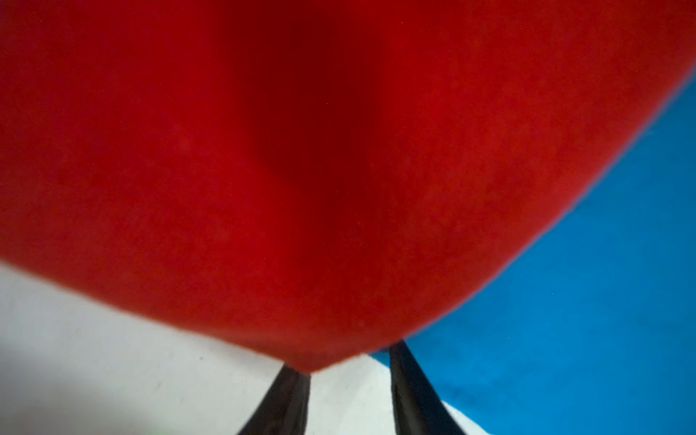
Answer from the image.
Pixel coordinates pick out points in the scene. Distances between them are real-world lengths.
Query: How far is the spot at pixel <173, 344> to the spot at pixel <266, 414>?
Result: 5.8 cm
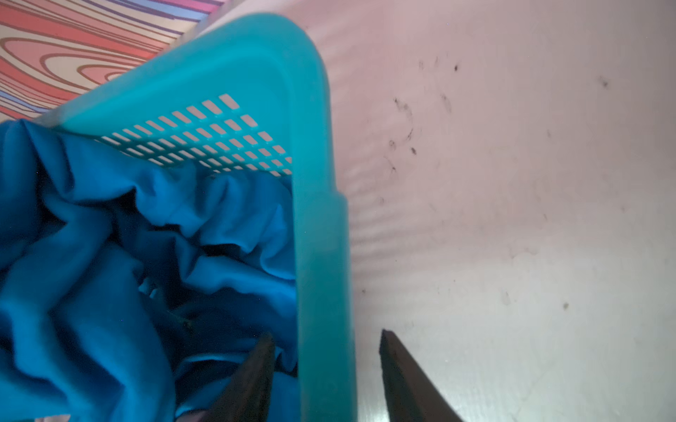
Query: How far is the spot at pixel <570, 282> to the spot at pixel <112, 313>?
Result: 23.6 cm
